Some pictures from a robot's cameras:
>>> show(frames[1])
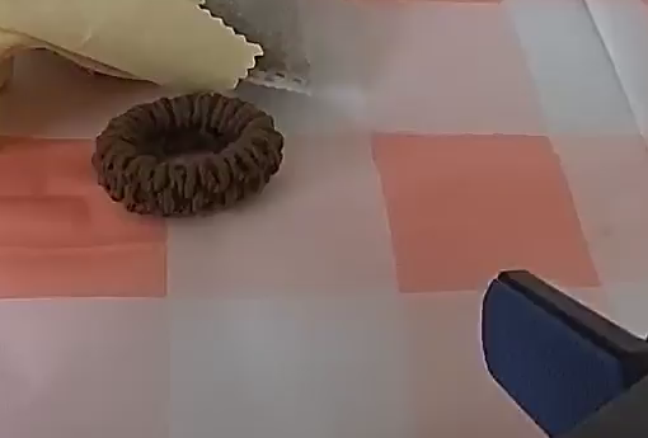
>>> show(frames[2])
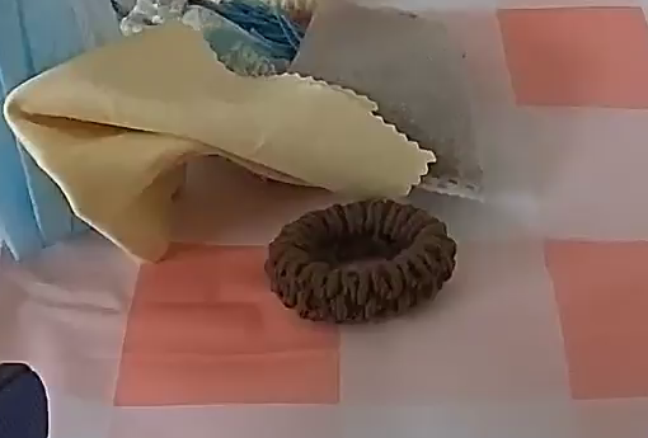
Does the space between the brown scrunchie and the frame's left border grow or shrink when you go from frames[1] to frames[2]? grow
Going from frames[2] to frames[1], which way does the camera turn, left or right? right
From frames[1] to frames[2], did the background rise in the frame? no
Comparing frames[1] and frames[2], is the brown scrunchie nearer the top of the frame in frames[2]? no
